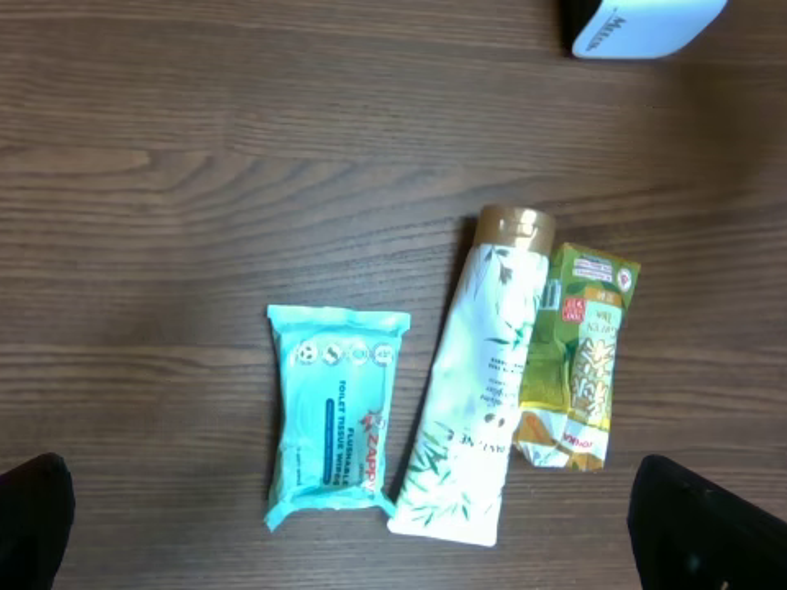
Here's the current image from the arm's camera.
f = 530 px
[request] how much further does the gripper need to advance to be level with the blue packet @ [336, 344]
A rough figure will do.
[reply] The blue packet @ [336, 344]: 0.20 metres.
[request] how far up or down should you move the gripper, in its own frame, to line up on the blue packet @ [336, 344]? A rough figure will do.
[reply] It's 0.09 metres down in the gripper's frame.
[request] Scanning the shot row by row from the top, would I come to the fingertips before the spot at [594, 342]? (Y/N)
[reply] N.
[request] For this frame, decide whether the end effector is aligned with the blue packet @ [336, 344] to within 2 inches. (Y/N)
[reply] N
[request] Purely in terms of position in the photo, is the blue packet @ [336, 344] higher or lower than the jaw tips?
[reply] The blue packet @ [336, 344] is higher in the photo.
